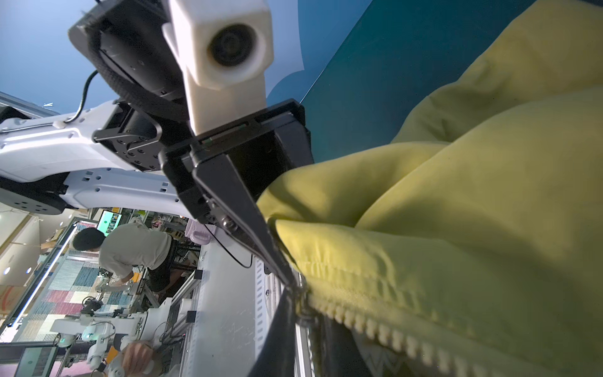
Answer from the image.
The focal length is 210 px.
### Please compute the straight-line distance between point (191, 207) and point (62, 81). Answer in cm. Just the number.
65.0

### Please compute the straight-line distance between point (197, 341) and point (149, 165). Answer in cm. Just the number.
58.6

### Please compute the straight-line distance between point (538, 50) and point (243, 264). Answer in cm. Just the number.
56.7

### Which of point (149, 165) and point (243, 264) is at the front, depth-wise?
point (149, 165)

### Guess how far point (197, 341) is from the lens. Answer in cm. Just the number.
58.9

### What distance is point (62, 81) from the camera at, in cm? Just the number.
49.5

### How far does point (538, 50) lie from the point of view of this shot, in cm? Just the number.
17.1

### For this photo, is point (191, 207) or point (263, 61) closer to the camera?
point (263, 61)

